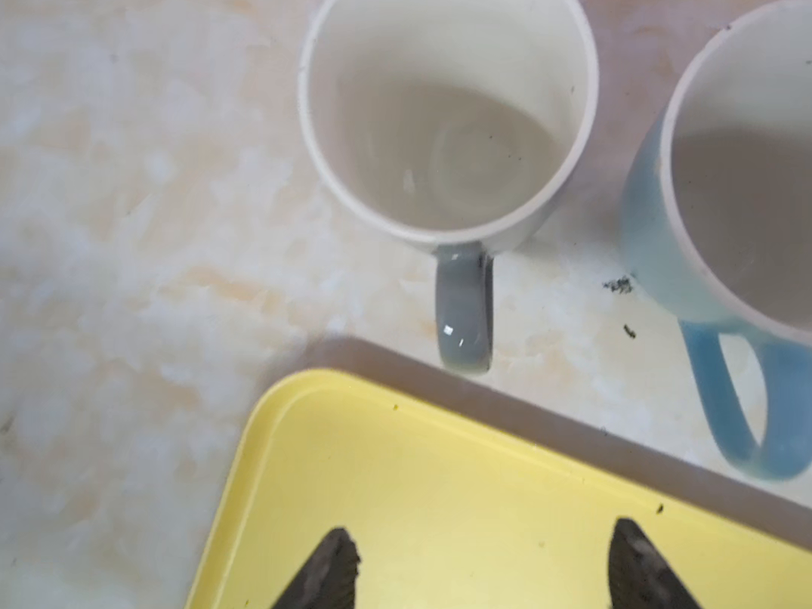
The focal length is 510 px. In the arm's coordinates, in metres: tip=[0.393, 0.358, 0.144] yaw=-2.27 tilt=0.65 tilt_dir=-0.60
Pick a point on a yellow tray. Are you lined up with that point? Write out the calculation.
Yellow tray: at (477, 518)
Where the gripper would land if lowered straight down: (506, 451)
Error right in the picture ≈ -0.012 m
Error up in the picture ≈ -0.026 m
Picture right, in the arm's axes = (cos(yaw), sin(yaw)) = (cos(-2.27), sin(-2.27)) = (-0.644, -0.765)
Picture up, in the arm's axes = (-sin(yaw), cos(yaw)) = (0.765, -0.644)
Move = error right · picture right + error up · picture up = -0.012 · (-0.644, -0.765) + (-0.026) · (0.765, -0.644) = (-0.012, 0.026) m
Target = tip + move = (0.393, 0.358) + (-0.012, 0.026) = (0.381, 0.384) m
Length of the move = √((-0.012)² + 0.026²) = 0.029 m
Lined up (within 0.02 m)? 0.029 ≥ 0.02, so no
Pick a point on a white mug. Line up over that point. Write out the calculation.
White mug: at (442, 8)
Where the gripper would land if lowered straight down: (506, 451)
Error right in the picture ≈ -0.017 m
Error up in the picture ≈ 0.135 m
Picture right, in the arm's axes = (cos(yaw), sin(yaw)) = (cos(-2.27), sin(-2.27)) = (-0.644, -0.765)
Picture up, in the arm's axes = (-sin(yaw), cos(yaw)) = (0.765, -0.644)
Move = error right · picture right + error up · picture up = -0.017 · (-0.644, -0.765) + 0.135 · (0.765, -0.644) = (0.114, -0.074) m
Target = tip + move = (0.393, 0.358) + (0.114, -0.074) = (0.507, 0.284) m
Length of the move = √(0.114² + (-0.074)²) = 0.136 m
Lined up before the move (within 0.02 m)? 0.136 ≥ 0.02, so no
